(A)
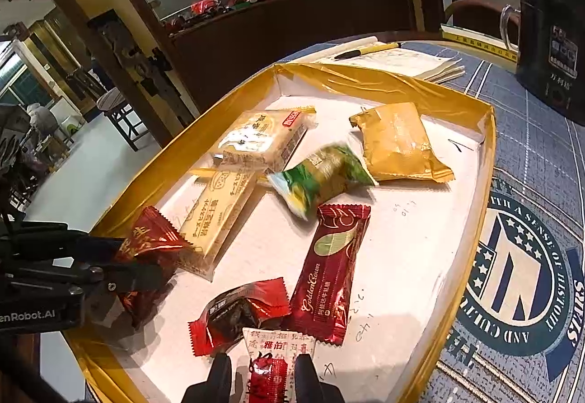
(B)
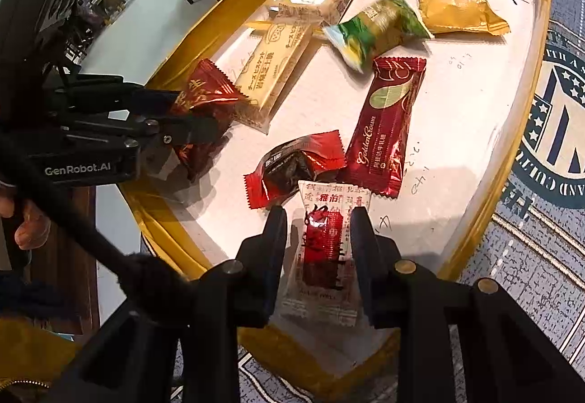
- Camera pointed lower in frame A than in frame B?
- No
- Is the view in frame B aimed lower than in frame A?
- Yes
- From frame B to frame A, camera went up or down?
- Up
